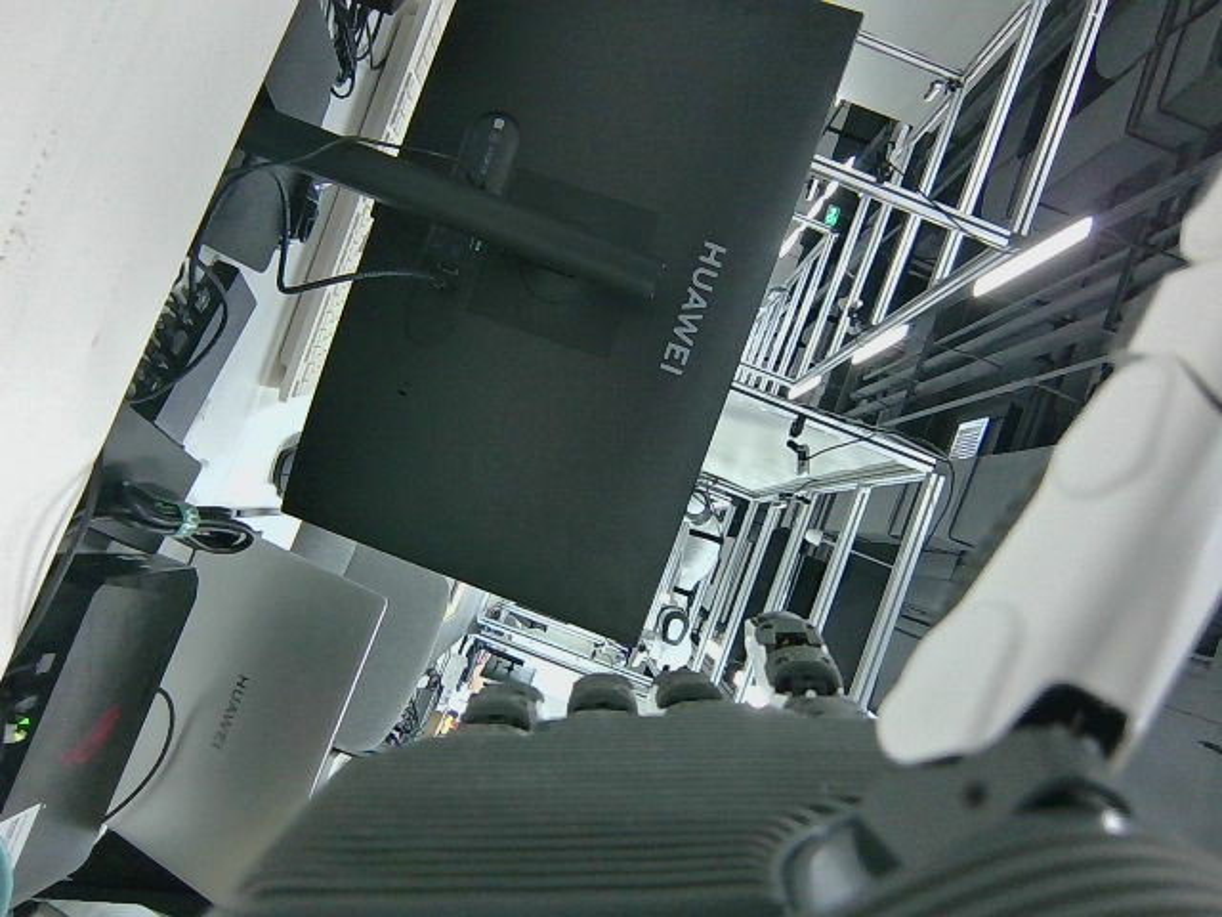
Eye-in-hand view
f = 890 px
If you rotated this photo by 180 degrees, would the monitor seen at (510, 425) be the higher of the two, compared with the grey laptop?
no
Working left-to-right across the frame, which of the monitor and the grey laptop gets handled last, the monitor or the grey laptop?
the monitor
Pushing it toward the image centre, which direction does the grey laptop go: right or left?
right
